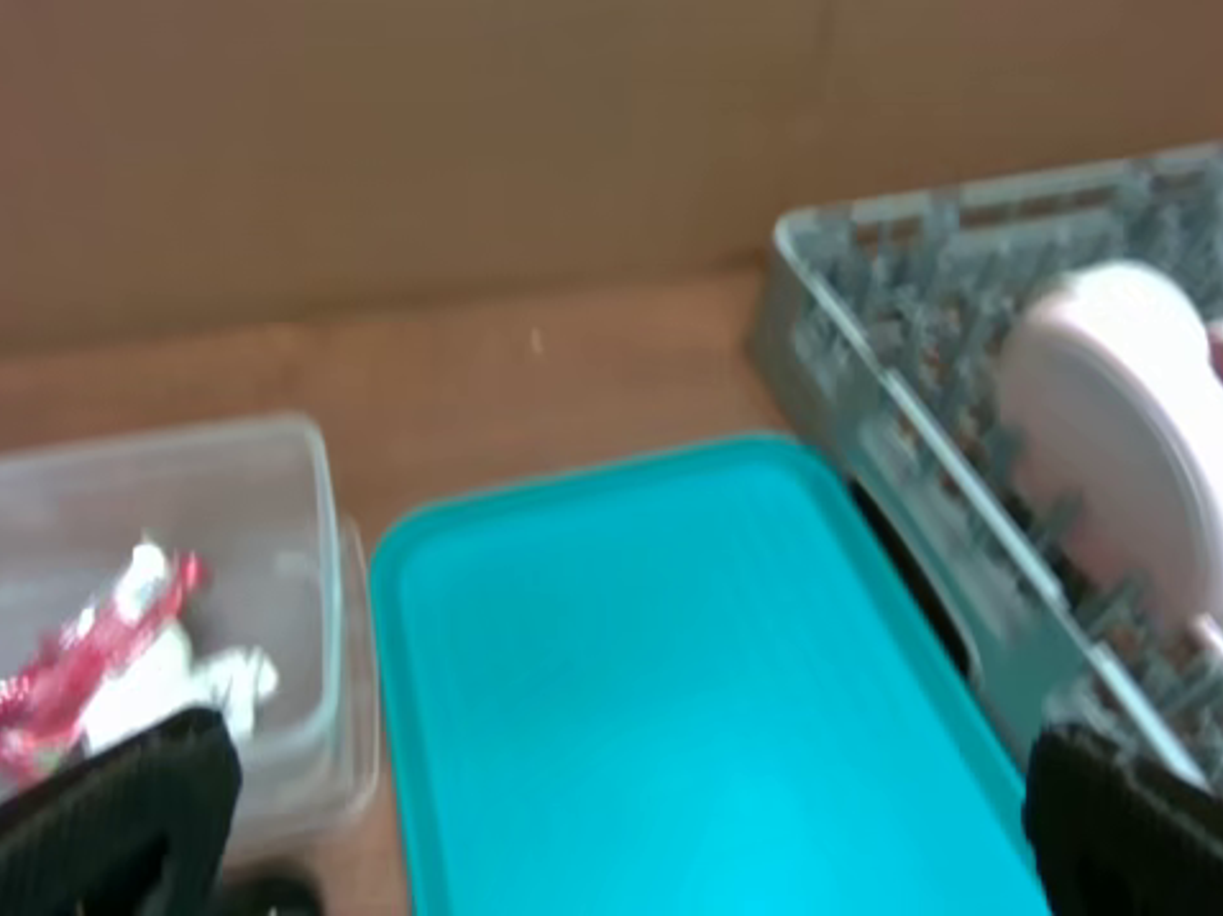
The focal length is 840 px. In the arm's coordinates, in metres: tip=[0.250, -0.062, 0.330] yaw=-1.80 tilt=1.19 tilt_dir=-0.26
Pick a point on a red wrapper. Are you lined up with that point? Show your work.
Red wrapper: at (21, 735)
Where the gripper would land if it went straight down: below the image
Gap right in the image ≈ -0.278 m
Gap up in the image ≈ 0.127 m
Image right, in the arm's axes = (cos(yaw), sin(yaw)) = (cos(-1.80), sin(-1.80)) = (-0.227, -0.974)
Image up, in the arm's axes = (-sin(yaw), cos(yaw)) = (0.974, -0.227)
Move = gap right · image right + gap up · image up = -0.278 · (-0.227, -0.974) + 0.127 · (0.974, -0.227) = (0.187, 0.242) m
Target = tip + move = (0.250, -0.062) + (0.187, 0.242) = (0.437, 0.180) m
Length of the move = √(0.187² + 0.242²) = 0.306 m
Lined up (within 0.02 m)? 0.306 ≥ 0.02, so no
